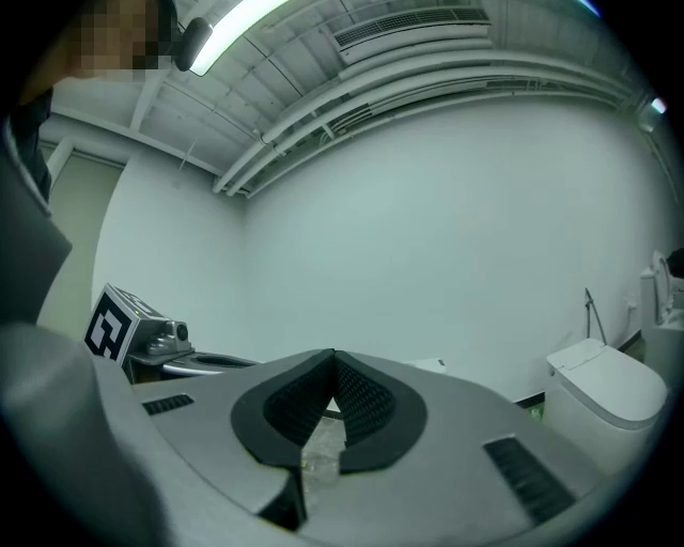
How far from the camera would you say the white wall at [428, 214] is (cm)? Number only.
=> 97
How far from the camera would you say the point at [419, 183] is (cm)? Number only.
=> 100
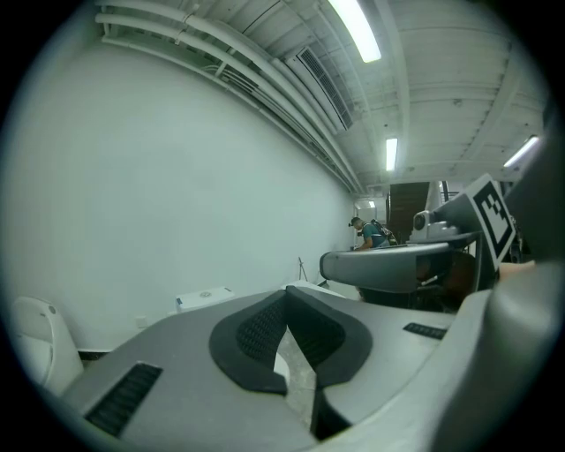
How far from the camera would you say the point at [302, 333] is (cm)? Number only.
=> 8
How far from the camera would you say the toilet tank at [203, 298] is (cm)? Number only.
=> 62
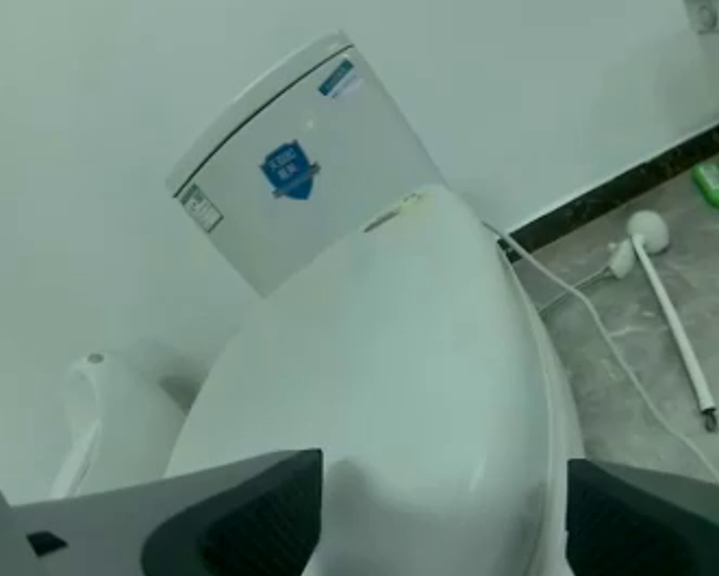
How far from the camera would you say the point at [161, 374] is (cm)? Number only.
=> 128
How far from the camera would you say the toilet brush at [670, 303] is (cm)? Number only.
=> 42
